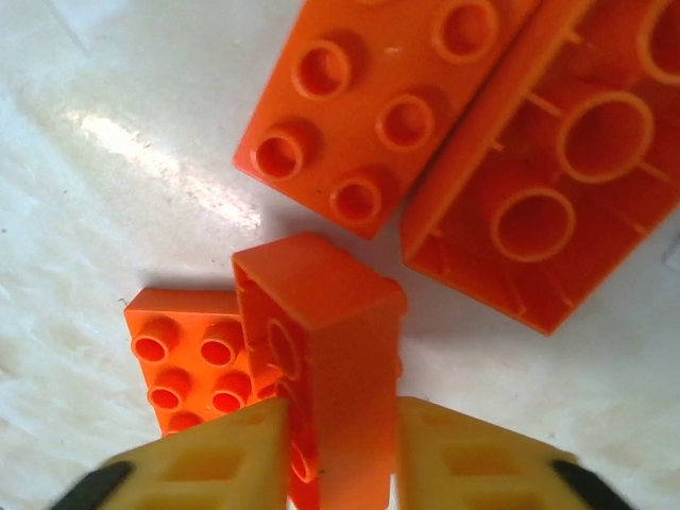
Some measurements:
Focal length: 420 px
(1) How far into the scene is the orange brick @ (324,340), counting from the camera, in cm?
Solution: Close to 6.8 centimeters.
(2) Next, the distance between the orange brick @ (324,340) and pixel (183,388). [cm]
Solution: It's about 5.6 centimeters.
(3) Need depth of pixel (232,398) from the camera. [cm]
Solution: It's about 10.6 centimeters away.
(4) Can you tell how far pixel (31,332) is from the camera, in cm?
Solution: About 11.7 centimeters from the camera.
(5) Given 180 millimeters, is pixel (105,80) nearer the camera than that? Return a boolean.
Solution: True
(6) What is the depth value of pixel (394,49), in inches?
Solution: The camera is 2.6 inches from pixel (394,49).
